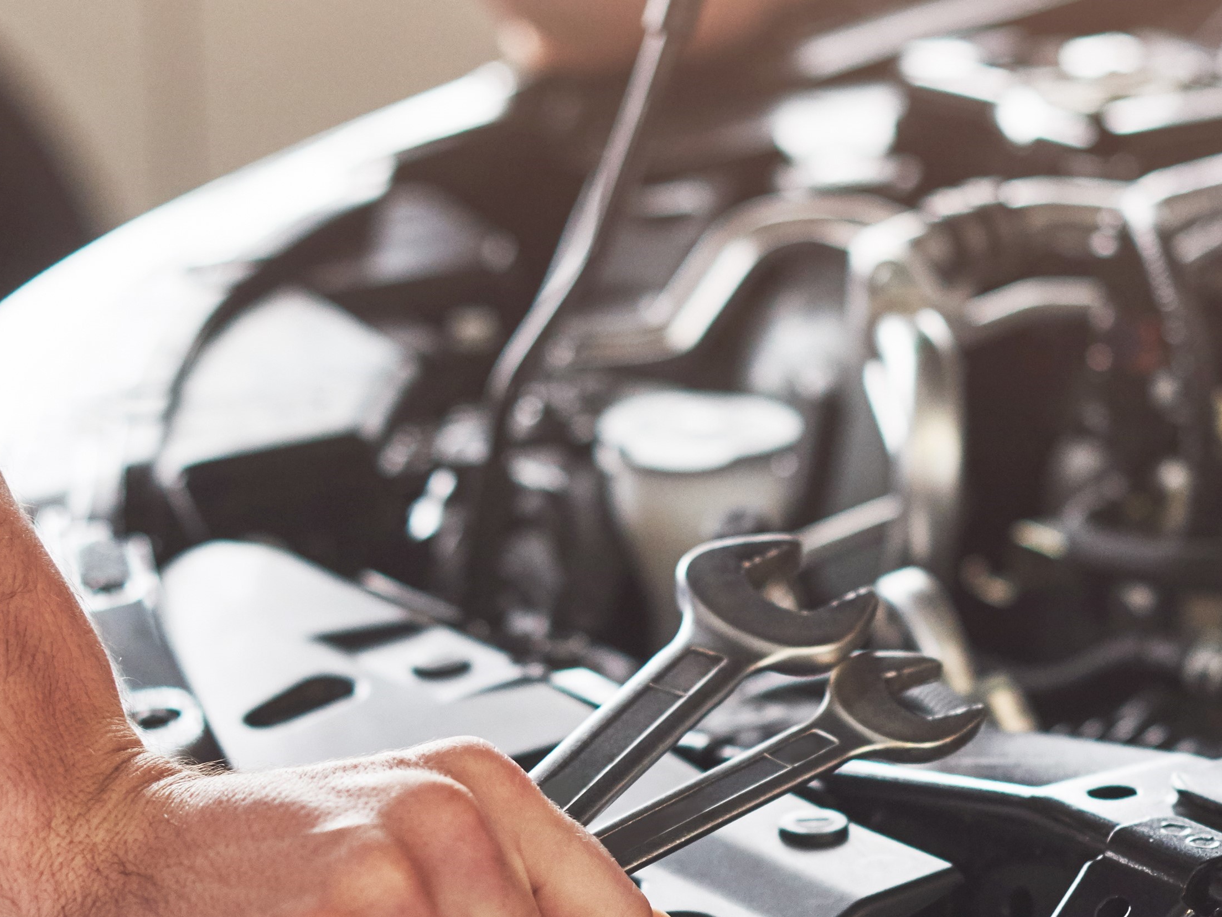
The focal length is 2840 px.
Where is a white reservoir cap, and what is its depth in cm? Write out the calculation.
Pixel: (697, 428)
Endpoints: (595, 433), (803, 426)
Span in pixels = sqrt((803 - 595)**2 + (433 - 426)**2) = 208 px
Real span ~ 6.3 cm
Depth = focal length * real span / span in pixels = 2840 * 6.3 / 208 = 86.0 cm
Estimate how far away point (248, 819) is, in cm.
53.0
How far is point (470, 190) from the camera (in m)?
1.06
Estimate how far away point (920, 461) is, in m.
0.81
